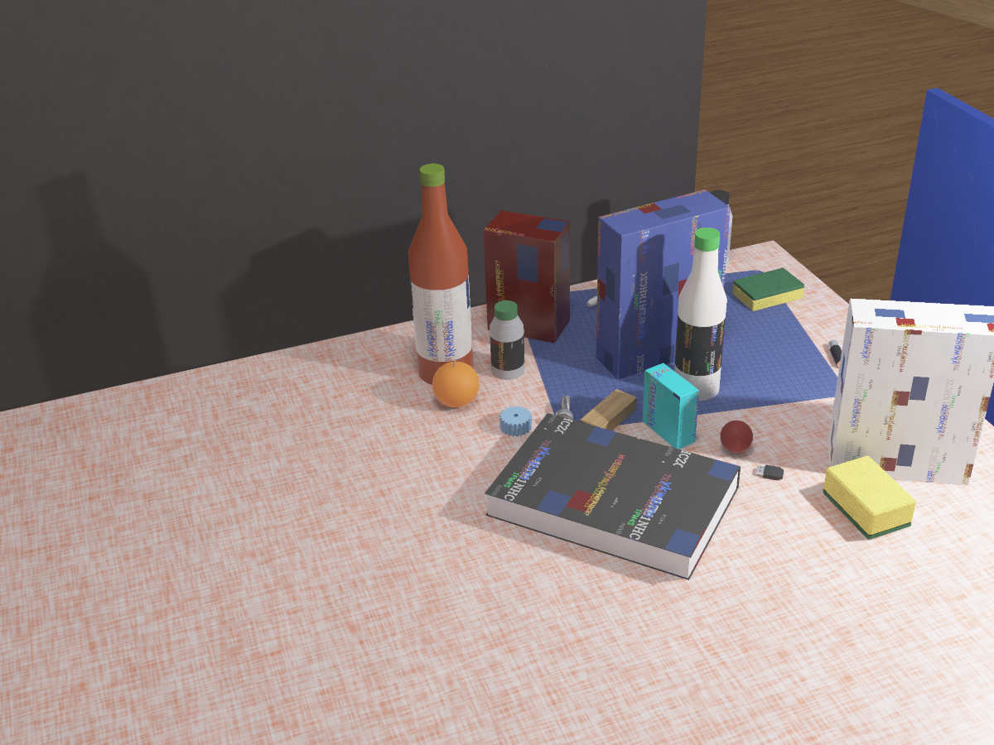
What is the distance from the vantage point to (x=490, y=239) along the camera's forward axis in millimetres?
1668

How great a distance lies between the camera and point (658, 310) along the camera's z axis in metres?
1.611

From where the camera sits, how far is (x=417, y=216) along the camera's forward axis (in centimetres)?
202.2

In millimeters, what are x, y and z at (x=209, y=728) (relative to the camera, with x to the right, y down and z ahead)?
(-278, 345, 1188)

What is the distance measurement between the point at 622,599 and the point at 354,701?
304mm

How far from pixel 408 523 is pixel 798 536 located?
1.455 ft

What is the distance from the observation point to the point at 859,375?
138.3cm

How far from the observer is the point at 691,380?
5.196 ft

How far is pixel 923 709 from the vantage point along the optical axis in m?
1.178

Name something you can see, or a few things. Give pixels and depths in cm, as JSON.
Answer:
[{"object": "bottle", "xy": [507, 342], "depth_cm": 161.9}]

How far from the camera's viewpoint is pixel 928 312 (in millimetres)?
1367

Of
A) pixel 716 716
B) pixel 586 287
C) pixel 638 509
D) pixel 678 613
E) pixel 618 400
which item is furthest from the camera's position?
pixel 586 287

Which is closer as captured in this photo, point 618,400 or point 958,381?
point 958,381

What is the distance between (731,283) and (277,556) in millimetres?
827

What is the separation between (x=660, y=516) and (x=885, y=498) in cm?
25.4

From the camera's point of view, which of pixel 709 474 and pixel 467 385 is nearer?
pixel 709 474

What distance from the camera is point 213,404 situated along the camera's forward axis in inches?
64.16

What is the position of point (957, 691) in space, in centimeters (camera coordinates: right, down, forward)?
(44.8, 31.1, 119.5)
